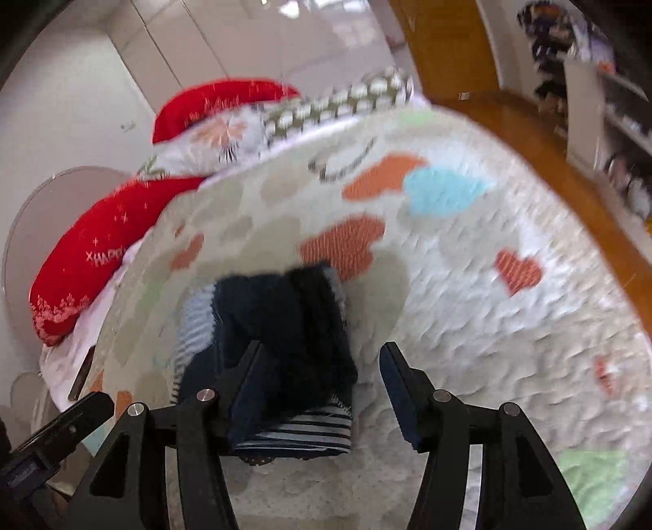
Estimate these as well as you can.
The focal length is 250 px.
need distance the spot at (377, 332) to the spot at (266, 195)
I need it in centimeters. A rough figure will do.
Looks like 31cm.
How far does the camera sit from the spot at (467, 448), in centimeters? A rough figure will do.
5cm.
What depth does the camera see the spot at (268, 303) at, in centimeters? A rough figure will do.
Somewhere near 15cm.
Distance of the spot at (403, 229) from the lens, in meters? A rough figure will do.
Estimated at 0.22m.
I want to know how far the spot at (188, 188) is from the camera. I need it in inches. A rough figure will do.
26in, roughly.
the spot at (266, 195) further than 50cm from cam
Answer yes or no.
No
